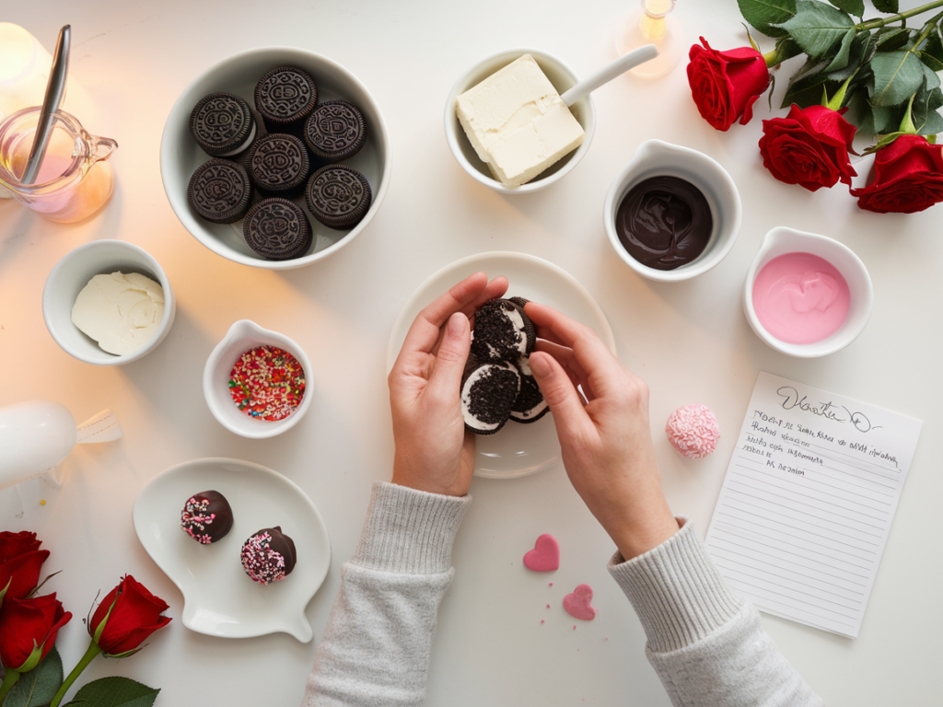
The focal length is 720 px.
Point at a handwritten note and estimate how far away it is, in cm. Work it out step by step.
Position in the image: (809, 503)
Endpoints: (788, 618), (830, 393)
Span in pixels = sqrt((830 - 788)^2 + (618 - 393)^2) = 229 px
Actual span ≈ 18.5 cm
Distance = focal length * actual span / span in pixels = 720 * 18.5 / 229 = 58.2 cm
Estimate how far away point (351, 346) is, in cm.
59.3
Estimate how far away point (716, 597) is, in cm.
49.3
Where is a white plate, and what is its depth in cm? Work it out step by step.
Position in the image: (528, 285)
Endpoints: (502, 251), (520, 474)
Span in pixels = sqrt((520 - 502)^2 + (474 - 251)^2) = 224 px
Actual span ≈ 17.7 cm
Distance = focal length * actual span / span in pixels = 720 * 17.7 / 224 = 56.9 cm
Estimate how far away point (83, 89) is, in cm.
60.0
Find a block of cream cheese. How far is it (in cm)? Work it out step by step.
Position in the image: (518, 121)
Endpoints: (487, 77), (548, 166)
Span in pixels = sqrt((548 - 487)^2 + (166 - 77)^2) = 108 px
Actual span ≈ 8.0 cm
Distance = focal length * actual span / span in pixels = 720 * 8.0 / 108 = 53.3 cm
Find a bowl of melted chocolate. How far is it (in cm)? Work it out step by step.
Position in the image: (671, 213)
Endpoints: (658, 142), (684, 279)
Span in pixels = sqrt((684 - 658)^2 + (279 - 142)^2) = 139 px
Actual span ≈ 10.9 cm
Distance = focal length * actual span / span in pixels = 720 * 10.9 / 139 = 56.5 cm
